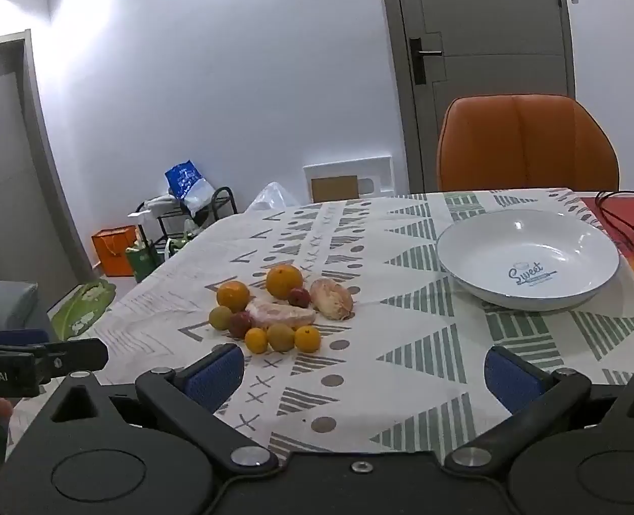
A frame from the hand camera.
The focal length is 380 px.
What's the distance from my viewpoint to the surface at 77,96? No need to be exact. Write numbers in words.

two hundred ten centimetres

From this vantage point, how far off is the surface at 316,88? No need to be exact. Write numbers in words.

one hundred seventy-four centimetres

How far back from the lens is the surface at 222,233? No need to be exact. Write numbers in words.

sixty-eight centimetres

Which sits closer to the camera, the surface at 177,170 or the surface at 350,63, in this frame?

the surface at 350,63

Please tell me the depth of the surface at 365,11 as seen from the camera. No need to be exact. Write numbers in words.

one hundred forty-nine centimetres

